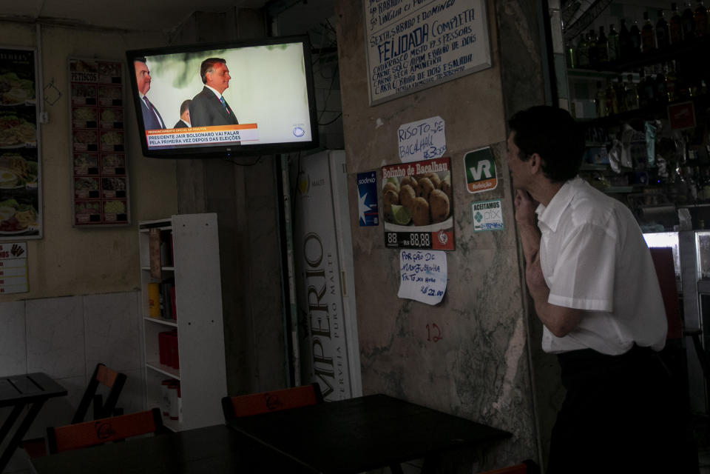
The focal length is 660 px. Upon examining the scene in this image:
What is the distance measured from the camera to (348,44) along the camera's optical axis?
3.22 m

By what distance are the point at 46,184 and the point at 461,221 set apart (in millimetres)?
3249

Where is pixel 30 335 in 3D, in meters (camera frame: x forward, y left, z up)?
(4.46, 2.19, -0.67)

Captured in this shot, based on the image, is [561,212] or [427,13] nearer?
[561,212]

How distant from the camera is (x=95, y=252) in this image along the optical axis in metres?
4.71

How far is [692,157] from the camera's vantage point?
493 centimetres

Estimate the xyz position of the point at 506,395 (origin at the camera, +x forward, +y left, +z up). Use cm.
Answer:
(240, -55, -57)

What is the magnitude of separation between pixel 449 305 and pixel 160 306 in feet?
8.44

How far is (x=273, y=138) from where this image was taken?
394 cm

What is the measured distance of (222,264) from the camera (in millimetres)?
4480

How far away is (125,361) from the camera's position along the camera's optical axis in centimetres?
477

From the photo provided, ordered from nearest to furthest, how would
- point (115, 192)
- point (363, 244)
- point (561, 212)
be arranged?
point (561, 212)
point (363, 244)
point (115, 192)

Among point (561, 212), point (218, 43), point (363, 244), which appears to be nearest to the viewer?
point (561, 212)

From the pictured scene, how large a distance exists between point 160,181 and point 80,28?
3.97ft

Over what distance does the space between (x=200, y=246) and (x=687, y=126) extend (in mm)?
3389

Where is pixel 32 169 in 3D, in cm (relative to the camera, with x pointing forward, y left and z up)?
(452, 220, 46)

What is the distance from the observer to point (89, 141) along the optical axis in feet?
15.3

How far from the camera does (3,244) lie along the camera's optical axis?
4.41 meters

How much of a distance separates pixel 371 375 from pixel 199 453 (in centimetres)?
107

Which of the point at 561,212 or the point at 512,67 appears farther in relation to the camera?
the point at 512,67

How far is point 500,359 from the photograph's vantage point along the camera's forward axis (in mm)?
2424

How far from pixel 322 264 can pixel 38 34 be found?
256cm
